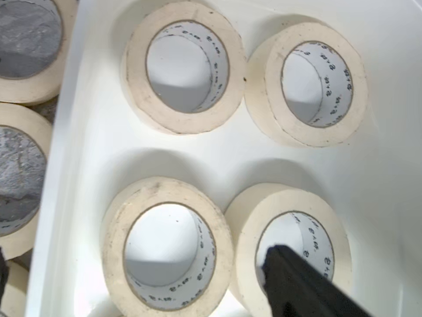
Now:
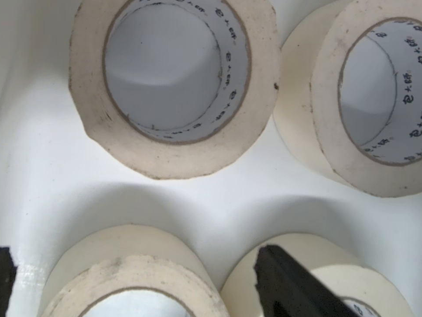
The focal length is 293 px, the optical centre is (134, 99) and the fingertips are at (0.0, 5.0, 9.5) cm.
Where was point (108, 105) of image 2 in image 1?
[149, 89]
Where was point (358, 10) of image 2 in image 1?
[288, 36]
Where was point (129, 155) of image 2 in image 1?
[162, 119]
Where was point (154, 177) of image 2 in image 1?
[177, 132]
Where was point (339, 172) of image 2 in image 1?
[286, 131]
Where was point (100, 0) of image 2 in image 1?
[143, 30]
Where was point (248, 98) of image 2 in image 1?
[229, 86]
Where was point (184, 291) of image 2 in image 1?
[198, 205]
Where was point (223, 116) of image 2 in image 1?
[215, 98]
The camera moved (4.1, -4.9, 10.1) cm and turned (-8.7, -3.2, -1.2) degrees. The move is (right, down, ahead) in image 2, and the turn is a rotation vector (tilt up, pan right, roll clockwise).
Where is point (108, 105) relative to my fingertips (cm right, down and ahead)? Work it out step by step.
In image 1: (149, 89)
Lens distortion: small
Without the rotation = (149, 89) rotated by (8.7, 3.2, 1.2) degrees = (167, 44)
Disparity in y = 44 - 105 = -61 px
Pixels from centre = 44 - 99 = -55 px
Depth = (focal length * move down - pixels from centre * move ahead) / disparity = (293 * (-4.9) - (-55) * 10.1) / (-61) = (-1435.7 - (-555.5)) / (-61) = -880.2 / (-61) = 14.4 cm
Right of the camera = (x - centre x) * depth / focal length = (108 - 134) * 14.4 / 293 = -1.3 cm
Down from the camera = (y - centre y) * depth / focal length = (105 - 99) * 14.4 / 293 = 0.3 cm
From the fingertips = (right, down, depth) - fingertips = (-1.3, 0.3, 14.4) - (0.0, 5.0, 9.5) = (-1.3, -4.7, 4.9) cm
Is that point where the fingertips would close? no
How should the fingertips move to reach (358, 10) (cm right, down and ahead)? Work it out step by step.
In image 1: (288, 36)
Lens distortion: small
Without the rotation = (288, 36) rotated by (8.7, 3.2, 1.2) degrees = (319, -12)
Disparity in x = 319 - 358 = -39 px
Pixels from centre = 319 - 134 = 185 px
Depth = (focal length * move right - pixels from centre * move ahead) / disparity = (293 * 4.1 - 185 * 10.1) / (-39) = (1201.3 - 1868.5) / (-39) = -667.2 / (-39) = 17.1 cm
Right of the camera ~ 13.1 cm
Down from the camera ~ -4.9 cm
From the fingertips = (right, down, depth) - fingertips = (13.1, -4.9, 17.1) - (0.0, 5.0, 9.5) = (13.1, -9.9, 7.6) cm
Is that point where the fingertips would close? no
